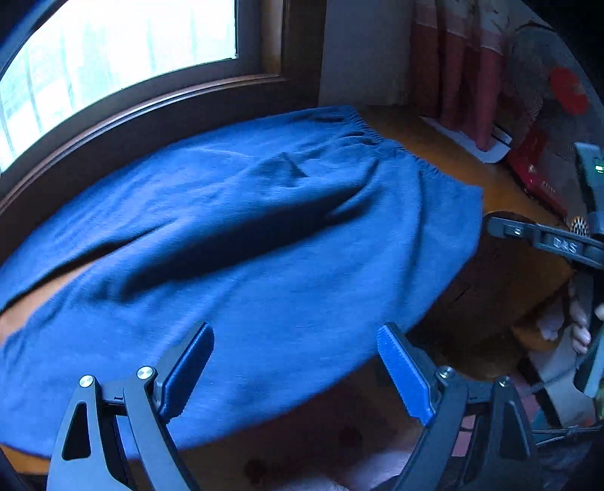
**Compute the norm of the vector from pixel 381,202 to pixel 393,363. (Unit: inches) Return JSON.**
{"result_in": 6.8}

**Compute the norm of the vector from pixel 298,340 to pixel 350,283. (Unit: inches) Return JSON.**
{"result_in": 2.3}

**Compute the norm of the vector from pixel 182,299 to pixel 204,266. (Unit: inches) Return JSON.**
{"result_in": 1.2}

